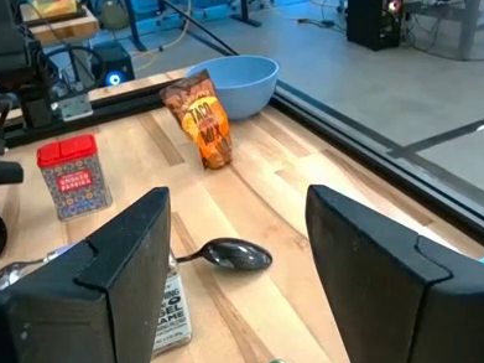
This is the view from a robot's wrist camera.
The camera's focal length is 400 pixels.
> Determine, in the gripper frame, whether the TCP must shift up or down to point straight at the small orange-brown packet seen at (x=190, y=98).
Down.
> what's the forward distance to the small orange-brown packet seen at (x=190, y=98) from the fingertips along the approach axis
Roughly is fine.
Approximately 40 centimeters.
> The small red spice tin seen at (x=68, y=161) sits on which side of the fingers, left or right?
Left.
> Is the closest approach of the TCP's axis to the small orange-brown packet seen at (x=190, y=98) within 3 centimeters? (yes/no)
No.
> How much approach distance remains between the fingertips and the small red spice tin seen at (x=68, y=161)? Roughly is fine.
Approximately 31 centimeters.
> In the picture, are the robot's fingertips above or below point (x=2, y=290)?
Above.
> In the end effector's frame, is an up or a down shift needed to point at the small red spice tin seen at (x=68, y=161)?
Down.
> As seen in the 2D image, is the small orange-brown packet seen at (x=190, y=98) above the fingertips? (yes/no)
Yes.
